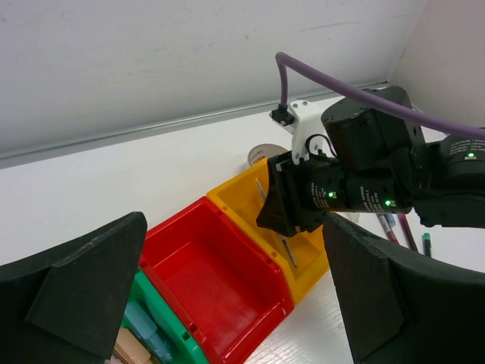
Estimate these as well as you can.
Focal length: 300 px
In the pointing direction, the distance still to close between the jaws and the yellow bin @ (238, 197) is 19.4 centimeters.
